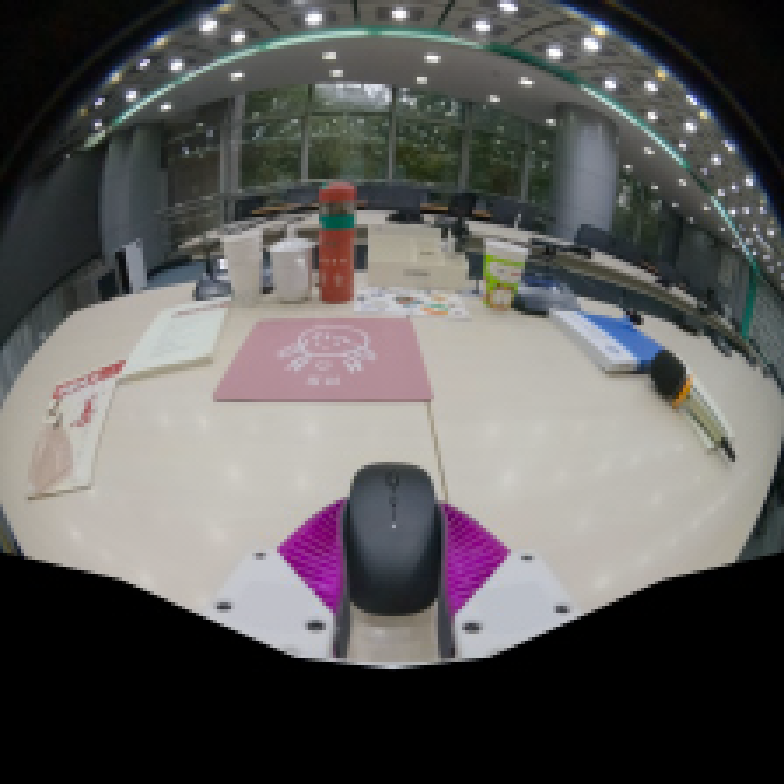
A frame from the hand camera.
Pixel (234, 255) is eleven centimetres above the table.
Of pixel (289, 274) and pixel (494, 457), pixel (289, 274) is higher.
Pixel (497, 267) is nine centimetres above the table.
